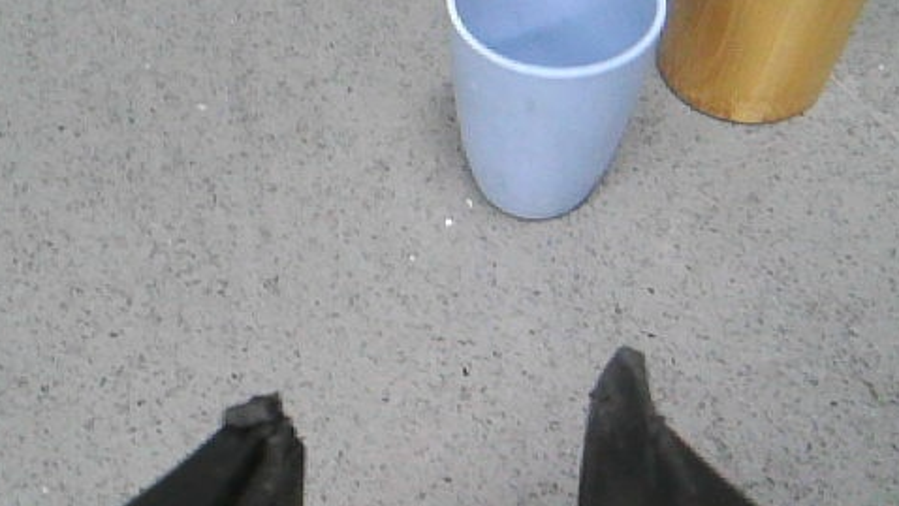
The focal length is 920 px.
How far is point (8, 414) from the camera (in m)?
0.35
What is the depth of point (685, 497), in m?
0.09
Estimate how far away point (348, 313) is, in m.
0.38
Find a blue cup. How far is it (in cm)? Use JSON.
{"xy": [555, 4], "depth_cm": 36.8}
